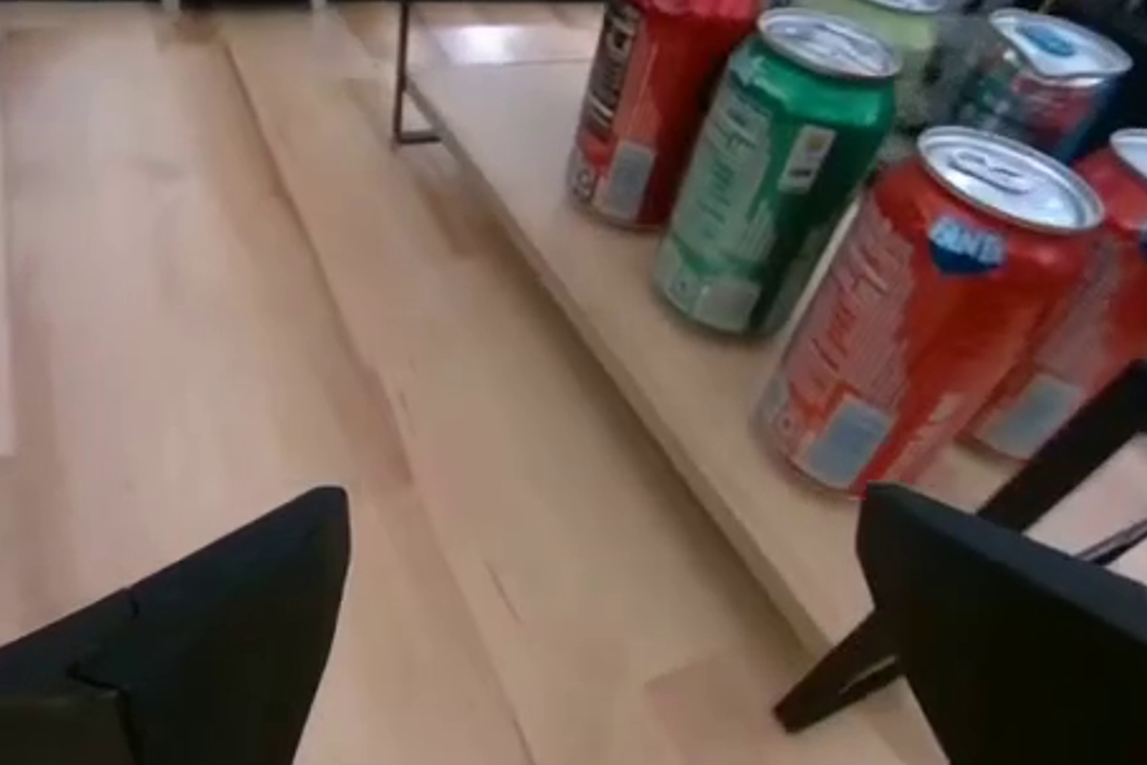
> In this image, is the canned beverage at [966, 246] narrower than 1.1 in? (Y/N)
N
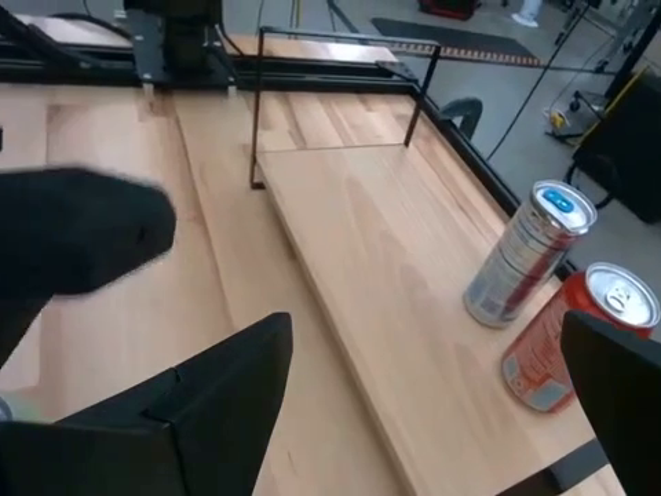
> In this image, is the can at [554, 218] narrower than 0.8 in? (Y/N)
N
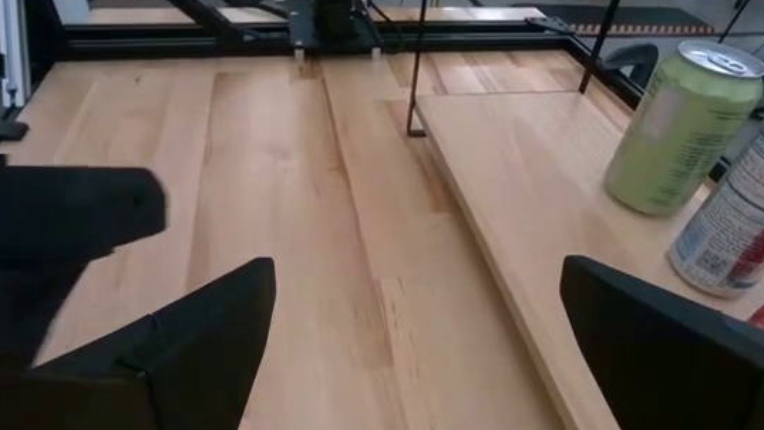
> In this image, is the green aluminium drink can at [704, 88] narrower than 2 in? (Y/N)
N
